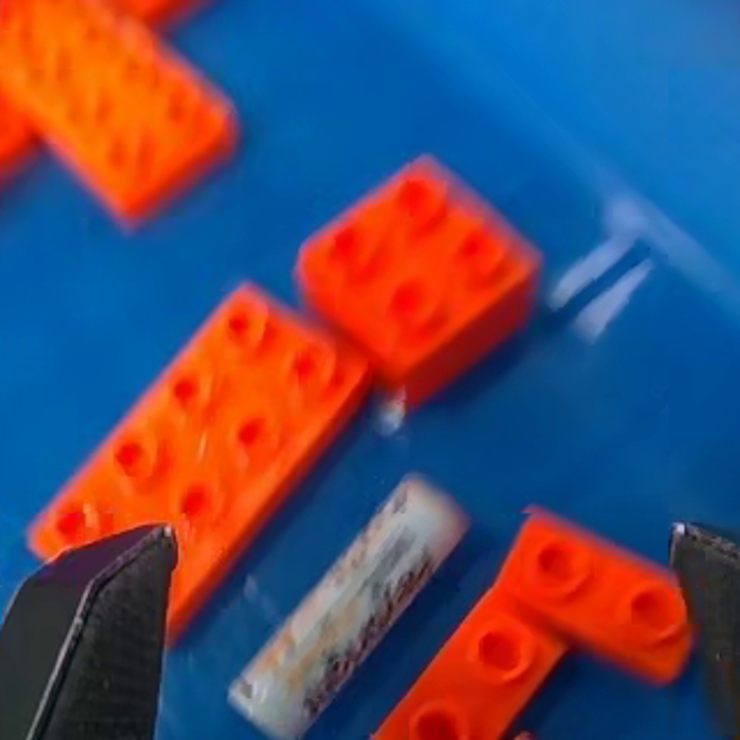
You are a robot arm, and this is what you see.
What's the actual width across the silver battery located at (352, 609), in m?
0.014
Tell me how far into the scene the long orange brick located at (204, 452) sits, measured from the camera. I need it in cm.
16.3
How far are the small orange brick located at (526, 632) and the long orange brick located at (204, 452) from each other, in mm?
63
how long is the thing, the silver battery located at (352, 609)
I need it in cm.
5.0
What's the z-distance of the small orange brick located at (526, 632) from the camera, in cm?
14.3
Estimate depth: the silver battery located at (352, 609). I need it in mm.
150
